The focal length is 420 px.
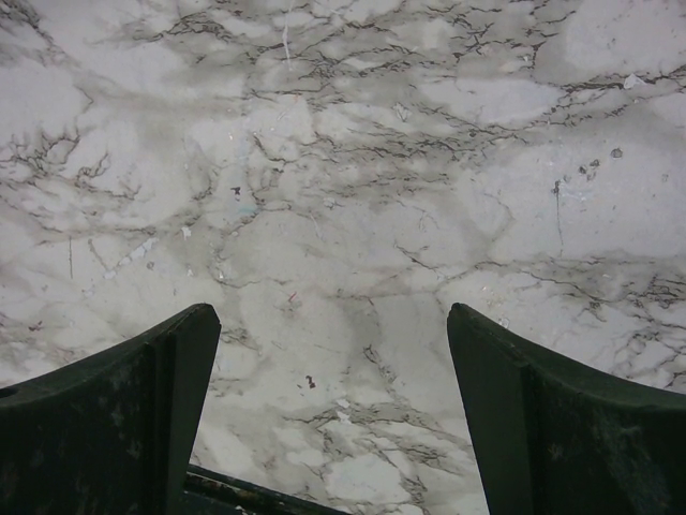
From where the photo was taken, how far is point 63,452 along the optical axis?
7.0 centimetres

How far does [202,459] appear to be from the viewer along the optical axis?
1.035 feet

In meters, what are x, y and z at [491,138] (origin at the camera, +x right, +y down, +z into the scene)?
(0.083, -0.070, 0.241)

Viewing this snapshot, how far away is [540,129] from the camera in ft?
0.77

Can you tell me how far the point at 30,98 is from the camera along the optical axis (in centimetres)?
28.8

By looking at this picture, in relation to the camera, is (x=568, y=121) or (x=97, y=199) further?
(x=97, y=199)

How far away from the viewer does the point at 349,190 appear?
0.26 meters

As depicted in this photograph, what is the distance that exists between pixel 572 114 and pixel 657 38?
0.05 metres

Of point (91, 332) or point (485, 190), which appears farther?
point (91, 332)

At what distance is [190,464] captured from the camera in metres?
0.32

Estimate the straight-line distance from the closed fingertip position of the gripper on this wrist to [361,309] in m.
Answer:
0.12

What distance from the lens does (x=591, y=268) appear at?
9.56 inches

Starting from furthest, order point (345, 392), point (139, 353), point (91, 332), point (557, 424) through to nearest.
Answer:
1. point (91, 332)
2. point (345, 392)
3. point (139, 353)
4. point (557, 424)

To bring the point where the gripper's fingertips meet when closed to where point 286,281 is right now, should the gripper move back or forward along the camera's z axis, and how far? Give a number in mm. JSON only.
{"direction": "forward", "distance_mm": 129}

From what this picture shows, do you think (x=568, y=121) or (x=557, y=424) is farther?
(x=568, y=121)

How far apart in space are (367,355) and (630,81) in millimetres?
218

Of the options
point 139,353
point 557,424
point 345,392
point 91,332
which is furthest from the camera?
point 91,332

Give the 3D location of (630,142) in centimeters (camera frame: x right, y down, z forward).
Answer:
(15.6, -6.5, 22.8)

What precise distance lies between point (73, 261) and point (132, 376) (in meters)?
0.27

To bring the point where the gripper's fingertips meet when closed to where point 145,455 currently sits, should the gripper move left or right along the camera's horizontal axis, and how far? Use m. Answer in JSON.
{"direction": "left", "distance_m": 0.041}

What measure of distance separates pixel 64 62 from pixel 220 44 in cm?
11.3

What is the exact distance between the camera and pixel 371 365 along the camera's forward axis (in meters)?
0.28

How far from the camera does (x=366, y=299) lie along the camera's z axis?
27.1 centimetres

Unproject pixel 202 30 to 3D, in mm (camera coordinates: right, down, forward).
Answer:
(-90, -143, 259)

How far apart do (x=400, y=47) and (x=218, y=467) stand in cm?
31.5

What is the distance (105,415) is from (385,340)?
20.6 centimetres

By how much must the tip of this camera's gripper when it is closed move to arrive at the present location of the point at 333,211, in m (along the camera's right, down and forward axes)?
(-0.002, -0.050, 0.115)
